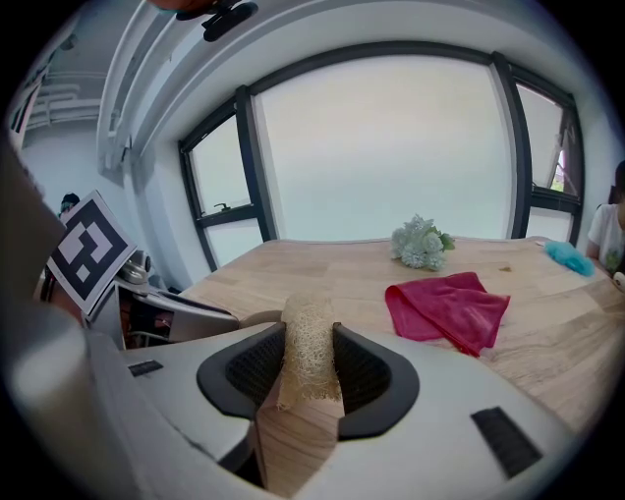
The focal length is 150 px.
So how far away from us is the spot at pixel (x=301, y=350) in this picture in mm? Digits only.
91
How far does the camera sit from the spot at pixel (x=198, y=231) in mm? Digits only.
1279
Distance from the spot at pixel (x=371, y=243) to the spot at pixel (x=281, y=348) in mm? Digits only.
449
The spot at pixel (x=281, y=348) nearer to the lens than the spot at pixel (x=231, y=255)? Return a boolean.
true
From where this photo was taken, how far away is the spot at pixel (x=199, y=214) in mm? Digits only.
1240
